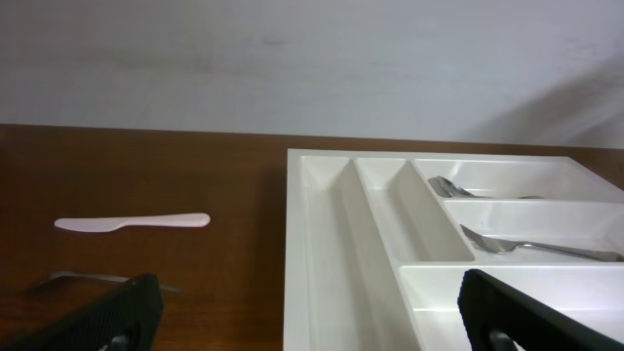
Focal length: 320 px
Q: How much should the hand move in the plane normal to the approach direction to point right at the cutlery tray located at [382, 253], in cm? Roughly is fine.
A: right 7 centimeters / down 12 centimeters
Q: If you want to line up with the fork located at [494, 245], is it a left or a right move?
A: right
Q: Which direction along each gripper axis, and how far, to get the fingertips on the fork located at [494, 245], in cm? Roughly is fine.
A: right 22 centimeters / down 17 centimeters / forward 23 centimeters
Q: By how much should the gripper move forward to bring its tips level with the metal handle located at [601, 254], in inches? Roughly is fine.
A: 9 inches
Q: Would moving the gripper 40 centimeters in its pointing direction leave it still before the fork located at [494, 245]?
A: no
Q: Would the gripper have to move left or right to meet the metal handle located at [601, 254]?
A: right
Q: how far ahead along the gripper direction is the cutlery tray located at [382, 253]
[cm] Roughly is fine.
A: 16 centimeters
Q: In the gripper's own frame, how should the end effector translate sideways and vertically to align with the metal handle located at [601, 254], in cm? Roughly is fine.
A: right 34 centimeters / down 18 centimeters
